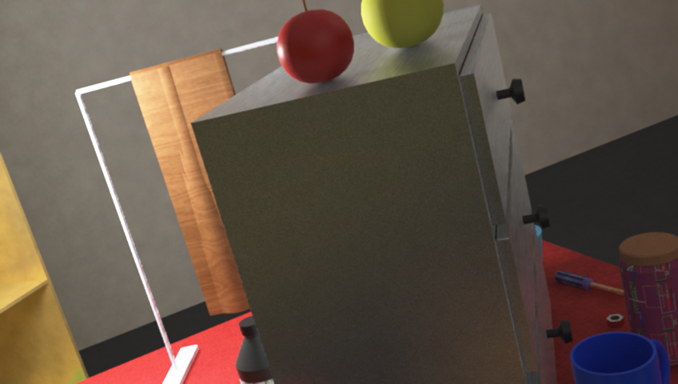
### depth of the nut at (615, 321)
Tell me briefly.
1.044 metres, roughly.

### Range to the jar at (652, 287)? Tell me briefly.
Somewhere near 0.898 metres.

### Could you work out the distance between the jar at (652, 287) and the spot at pixel (612, 289)? Tell me briefly.
About 0.230 metres apart.

### Relative to the camera, is the spot at pixel (518, 382) farther off than the screwdriver at (584, 283)? Return a boolean.
false

### farther from camera: the spot at pixel (161, 129) or the spot at pixel (289, 78)? Tell me briefly.
Looks like the spot at pixel (161, 129).

